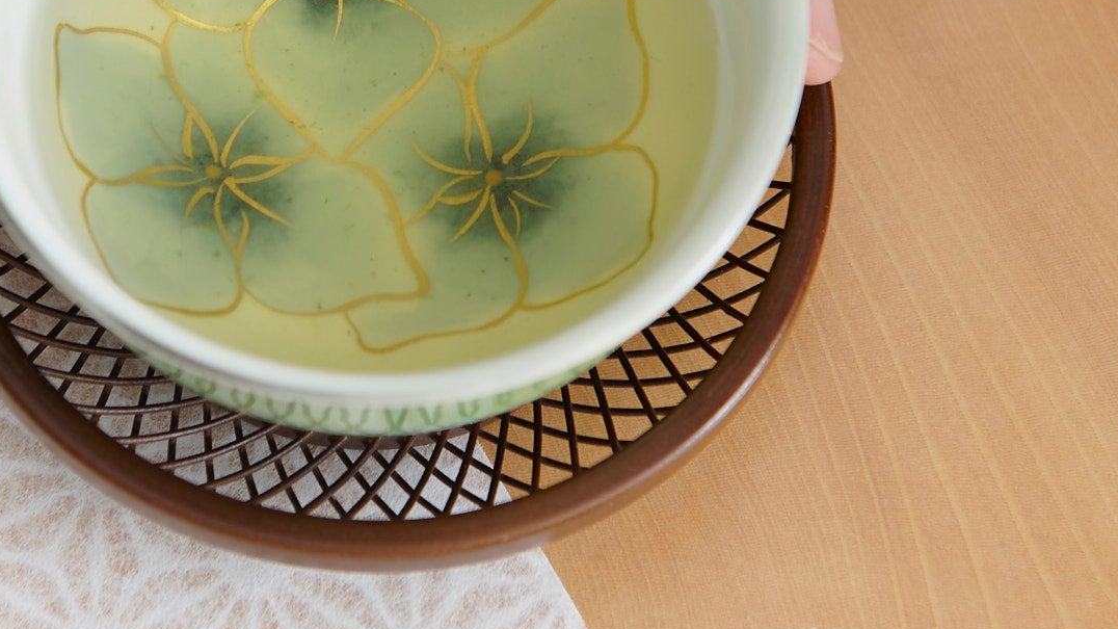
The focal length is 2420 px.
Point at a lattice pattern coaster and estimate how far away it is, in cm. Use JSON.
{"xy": [378, 470], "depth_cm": 27.6}
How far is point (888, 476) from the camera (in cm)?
29.0
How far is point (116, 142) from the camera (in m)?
0.27
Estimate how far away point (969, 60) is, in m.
0.30
